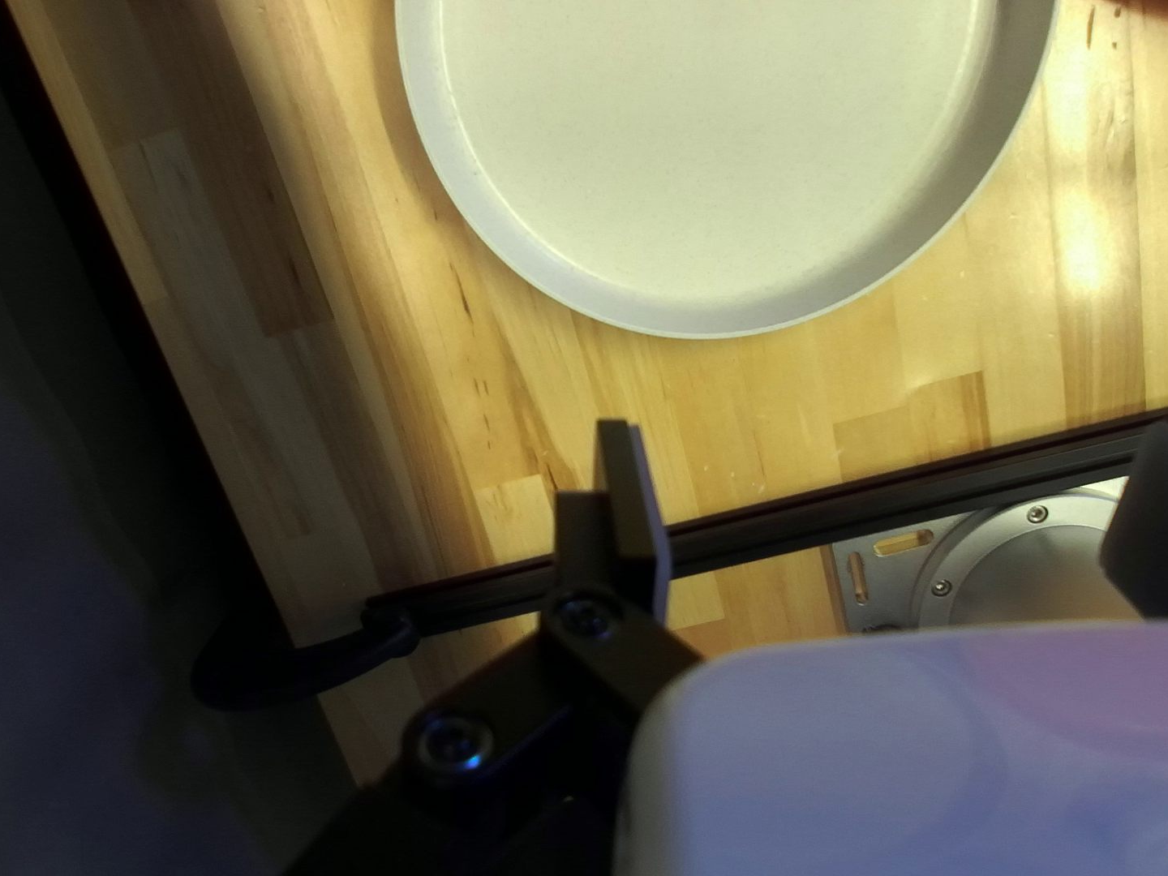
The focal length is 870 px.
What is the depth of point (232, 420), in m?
0.41
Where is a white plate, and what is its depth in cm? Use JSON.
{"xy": [709, 156], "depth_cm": 36.1}
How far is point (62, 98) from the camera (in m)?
0.36
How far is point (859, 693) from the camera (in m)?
0.07
